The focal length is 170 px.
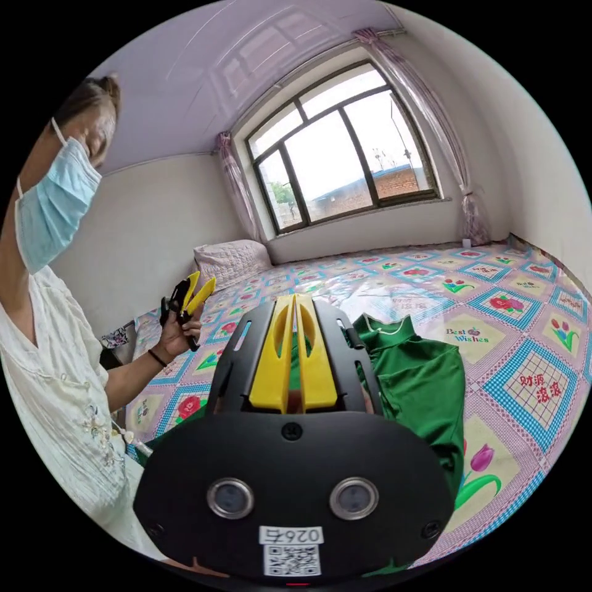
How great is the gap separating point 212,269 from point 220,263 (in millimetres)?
134

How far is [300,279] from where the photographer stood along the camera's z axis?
4.602 ft

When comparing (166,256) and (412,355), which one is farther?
(166,256)

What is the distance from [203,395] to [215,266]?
1.86m

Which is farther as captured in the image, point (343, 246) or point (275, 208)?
point (275, 208)

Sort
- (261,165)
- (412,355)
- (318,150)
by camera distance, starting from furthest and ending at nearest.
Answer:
(261,165)
(318,150)
(412,355)

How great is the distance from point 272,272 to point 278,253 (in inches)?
17.90

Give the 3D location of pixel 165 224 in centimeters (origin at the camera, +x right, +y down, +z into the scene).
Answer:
(-186.0, -109.6, 194.2)

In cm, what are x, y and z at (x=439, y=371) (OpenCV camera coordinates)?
(32.4, 15.7, 29.2)

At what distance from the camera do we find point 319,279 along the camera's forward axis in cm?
124.5

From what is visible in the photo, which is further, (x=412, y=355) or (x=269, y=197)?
(x=269, y=197)

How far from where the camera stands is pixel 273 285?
58.98 inches

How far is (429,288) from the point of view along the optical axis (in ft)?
2.09

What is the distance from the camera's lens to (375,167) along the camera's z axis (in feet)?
4.43

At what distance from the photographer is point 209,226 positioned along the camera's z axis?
2.34 meters

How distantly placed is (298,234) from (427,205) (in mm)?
1437

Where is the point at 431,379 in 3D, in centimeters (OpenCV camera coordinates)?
(29.6, 17.0, 28.8)

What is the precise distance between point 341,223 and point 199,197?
219.8cm

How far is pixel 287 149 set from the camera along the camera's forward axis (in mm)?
1770

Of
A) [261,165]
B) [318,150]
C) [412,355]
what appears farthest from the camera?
[261,165]

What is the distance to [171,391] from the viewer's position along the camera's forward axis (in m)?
0.53

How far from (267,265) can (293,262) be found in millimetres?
432

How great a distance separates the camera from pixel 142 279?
1.87 meters
